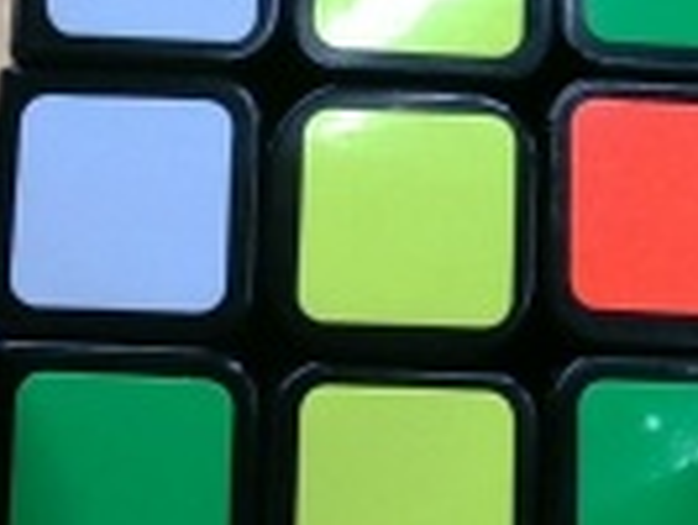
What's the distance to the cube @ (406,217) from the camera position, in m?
0.085

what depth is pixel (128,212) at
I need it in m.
0.083

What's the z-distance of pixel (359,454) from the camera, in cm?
8.3

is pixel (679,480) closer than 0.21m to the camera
yes

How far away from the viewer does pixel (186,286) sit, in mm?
83

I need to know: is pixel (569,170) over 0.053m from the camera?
yes

